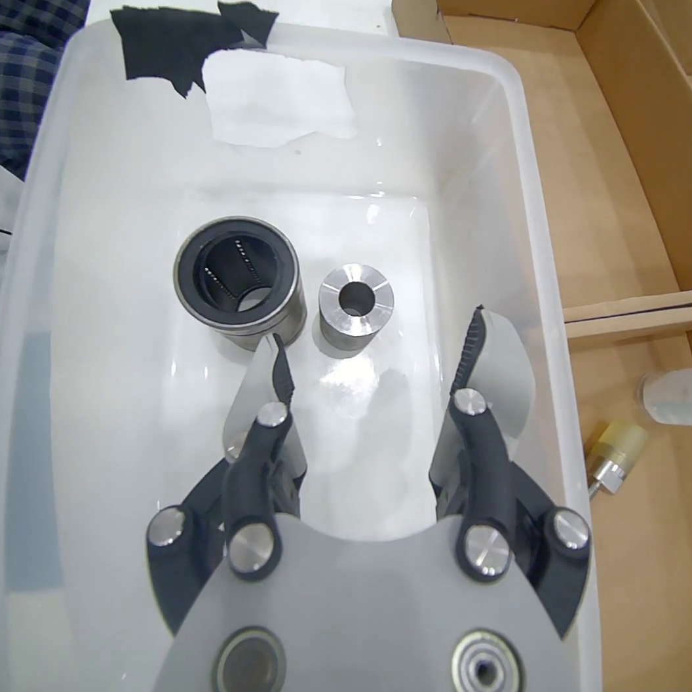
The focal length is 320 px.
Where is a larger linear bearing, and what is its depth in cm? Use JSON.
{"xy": [236, 288], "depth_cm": 17.8}
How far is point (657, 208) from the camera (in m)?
0.26
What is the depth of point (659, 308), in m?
0.17
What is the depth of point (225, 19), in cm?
12.0
